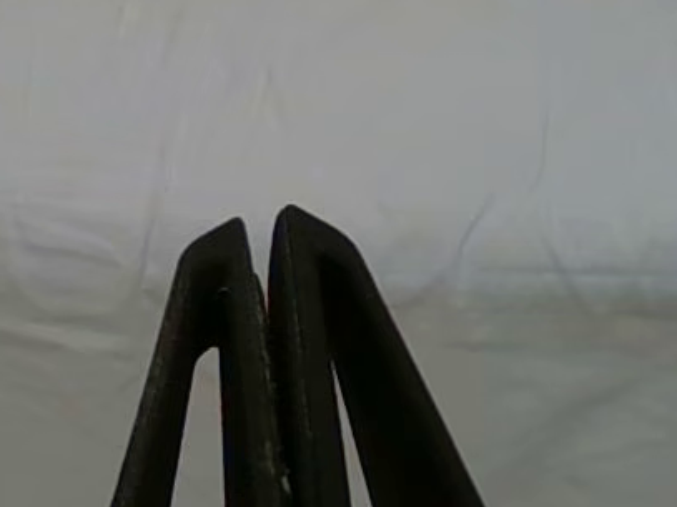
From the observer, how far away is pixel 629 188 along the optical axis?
1.289ft

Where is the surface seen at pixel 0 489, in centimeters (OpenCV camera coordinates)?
(-13.8, 9.6, 42.2)

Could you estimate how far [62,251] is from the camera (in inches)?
14.34

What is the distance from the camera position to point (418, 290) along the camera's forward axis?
15.04 inches

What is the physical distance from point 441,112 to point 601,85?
0.063 meters

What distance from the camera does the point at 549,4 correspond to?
1.508 feet

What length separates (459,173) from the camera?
38.7cm

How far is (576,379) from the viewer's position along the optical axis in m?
0.408

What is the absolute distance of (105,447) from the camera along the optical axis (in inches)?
16.09

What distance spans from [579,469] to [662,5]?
0.194m

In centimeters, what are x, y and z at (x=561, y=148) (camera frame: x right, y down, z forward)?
(7.5, -3.6, 39.7)

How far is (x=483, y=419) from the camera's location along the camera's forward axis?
412mm

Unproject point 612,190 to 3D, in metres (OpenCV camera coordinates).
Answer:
(0.091, -0.021, 0.391)

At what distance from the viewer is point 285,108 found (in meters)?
0.392

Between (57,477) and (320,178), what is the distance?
16.1 cm
